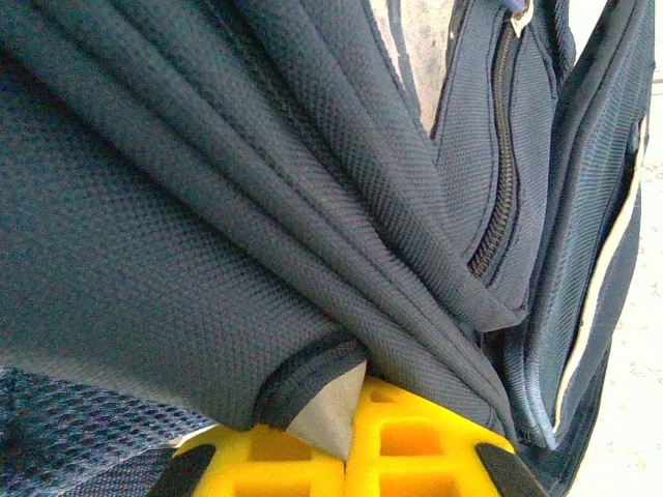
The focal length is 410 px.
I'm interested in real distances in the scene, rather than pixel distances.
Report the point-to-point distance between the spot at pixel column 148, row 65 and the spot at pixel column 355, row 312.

50 millimeters

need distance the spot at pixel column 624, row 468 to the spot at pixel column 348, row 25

682 millimeters

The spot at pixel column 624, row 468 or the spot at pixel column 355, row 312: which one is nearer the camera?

the spot at pixel column 355, row 312

